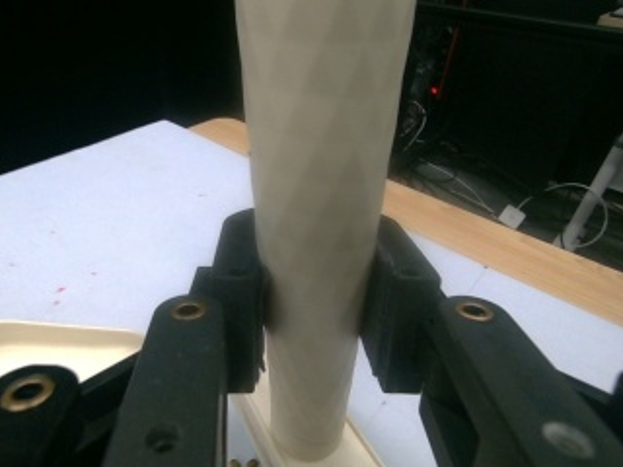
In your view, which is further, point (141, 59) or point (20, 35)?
point (141, 59)

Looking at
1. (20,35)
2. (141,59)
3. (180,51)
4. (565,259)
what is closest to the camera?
(565,259)

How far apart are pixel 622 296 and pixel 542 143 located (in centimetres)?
133.3

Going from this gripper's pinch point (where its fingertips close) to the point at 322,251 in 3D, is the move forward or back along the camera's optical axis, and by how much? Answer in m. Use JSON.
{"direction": "back", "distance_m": 0.036}

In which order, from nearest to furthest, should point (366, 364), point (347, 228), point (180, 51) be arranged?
point (347, 228) < point (366, 364) < point (180, 51)

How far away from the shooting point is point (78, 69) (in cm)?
96.6

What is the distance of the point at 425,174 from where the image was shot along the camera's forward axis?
6.007 feet

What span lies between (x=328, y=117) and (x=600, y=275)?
38.1 centimetres

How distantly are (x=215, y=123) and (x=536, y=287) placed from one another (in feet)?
1.35

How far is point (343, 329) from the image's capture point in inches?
3.58

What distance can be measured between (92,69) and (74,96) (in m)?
0.08

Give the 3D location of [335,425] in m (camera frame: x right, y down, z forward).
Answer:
(0.007, 0.056, 0.125)

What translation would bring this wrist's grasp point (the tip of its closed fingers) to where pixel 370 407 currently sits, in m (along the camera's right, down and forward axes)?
(0.033, 0.085, 0.113)

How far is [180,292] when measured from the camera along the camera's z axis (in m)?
0.28

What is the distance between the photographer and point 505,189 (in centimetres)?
166.4

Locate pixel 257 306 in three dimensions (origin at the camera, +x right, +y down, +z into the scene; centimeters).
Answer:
(-1.0, 1.4, 8.0)

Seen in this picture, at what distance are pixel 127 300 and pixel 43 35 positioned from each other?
2.951 ft

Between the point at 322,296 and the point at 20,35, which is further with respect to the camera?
the point at 20,35

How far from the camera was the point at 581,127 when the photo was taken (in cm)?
139.0

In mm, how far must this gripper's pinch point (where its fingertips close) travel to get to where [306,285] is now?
32

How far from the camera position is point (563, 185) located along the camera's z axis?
4.736 ft

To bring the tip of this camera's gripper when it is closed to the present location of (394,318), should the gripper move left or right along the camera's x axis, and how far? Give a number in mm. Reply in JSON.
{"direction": "right", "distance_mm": 17}

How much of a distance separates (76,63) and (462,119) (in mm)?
1410

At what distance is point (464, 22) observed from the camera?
0.94 meters

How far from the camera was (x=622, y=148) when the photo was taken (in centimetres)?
129.6

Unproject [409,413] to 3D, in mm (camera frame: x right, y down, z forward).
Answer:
(51, 94, 225)

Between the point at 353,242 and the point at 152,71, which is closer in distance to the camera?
the point at 353,242
